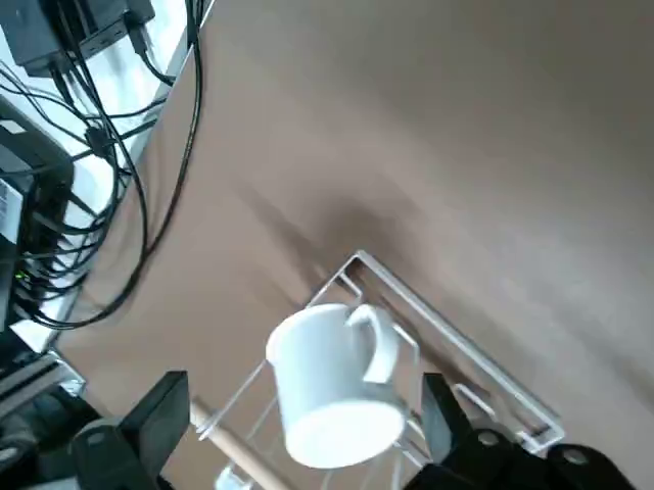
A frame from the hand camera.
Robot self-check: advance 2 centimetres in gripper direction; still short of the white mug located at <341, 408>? yes
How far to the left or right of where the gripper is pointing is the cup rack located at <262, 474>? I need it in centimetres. left: 2.9 centimetres
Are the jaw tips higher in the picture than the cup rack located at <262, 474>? yes
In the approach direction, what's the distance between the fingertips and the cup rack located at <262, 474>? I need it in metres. 0.049 metres
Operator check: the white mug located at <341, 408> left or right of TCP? right
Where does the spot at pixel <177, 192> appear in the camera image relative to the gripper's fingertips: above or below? above
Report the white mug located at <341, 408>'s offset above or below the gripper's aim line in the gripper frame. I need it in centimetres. down: 3.0 centimetres
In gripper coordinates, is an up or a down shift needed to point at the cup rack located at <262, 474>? down
